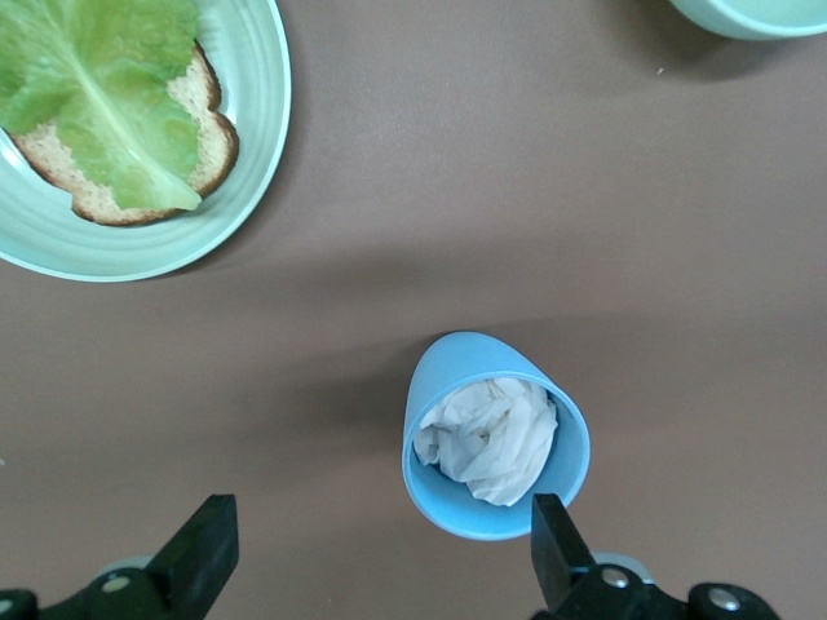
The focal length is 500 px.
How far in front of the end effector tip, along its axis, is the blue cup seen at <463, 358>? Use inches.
3
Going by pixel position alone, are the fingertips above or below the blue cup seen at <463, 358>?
below
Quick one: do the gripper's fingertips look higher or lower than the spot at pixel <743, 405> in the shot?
lower
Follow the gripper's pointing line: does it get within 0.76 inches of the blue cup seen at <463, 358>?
no
